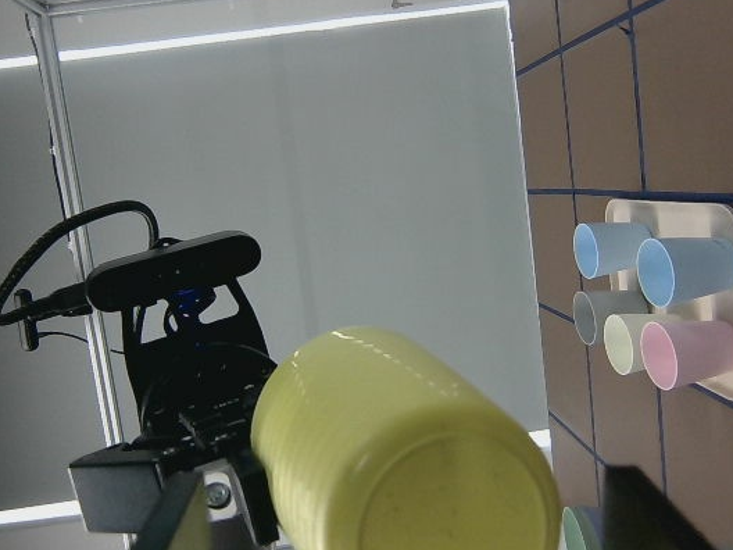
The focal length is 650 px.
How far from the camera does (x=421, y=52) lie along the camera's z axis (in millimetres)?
2044

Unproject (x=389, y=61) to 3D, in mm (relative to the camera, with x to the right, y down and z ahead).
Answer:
(73, -680, 2039)

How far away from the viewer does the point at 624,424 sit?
104.7cm

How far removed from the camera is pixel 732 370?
722mm

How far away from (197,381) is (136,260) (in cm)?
6.9

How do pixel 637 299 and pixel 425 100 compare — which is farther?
pixel 425 100

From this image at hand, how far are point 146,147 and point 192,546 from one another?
206.4 cm

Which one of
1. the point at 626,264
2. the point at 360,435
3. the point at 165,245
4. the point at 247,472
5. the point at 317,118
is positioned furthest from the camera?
the point at 317,118

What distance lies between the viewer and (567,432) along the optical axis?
1.320 metres

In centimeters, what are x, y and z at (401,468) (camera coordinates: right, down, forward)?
(0.8, 4.5, 15.1)

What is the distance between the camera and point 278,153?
206.0 centimetres

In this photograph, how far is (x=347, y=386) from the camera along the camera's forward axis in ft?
0.594

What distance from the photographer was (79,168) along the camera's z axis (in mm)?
1312

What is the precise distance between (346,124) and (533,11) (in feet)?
3.171

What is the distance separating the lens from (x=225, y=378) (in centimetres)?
30.7

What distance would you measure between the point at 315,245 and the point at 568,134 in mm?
1155

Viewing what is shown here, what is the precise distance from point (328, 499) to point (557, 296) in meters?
1.173

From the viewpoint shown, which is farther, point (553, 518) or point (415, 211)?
point (415, 211)

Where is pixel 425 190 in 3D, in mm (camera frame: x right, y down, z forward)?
(194, -277, 2120)

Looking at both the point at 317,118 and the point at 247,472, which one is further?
the point at 317,118

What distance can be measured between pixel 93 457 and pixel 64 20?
124.6cm

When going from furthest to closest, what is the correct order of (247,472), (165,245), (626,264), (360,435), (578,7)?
(578,7) > (626,264) > (165,245) > (247,472) > (360,435)

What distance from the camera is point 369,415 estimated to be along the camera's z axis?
161 millimetres
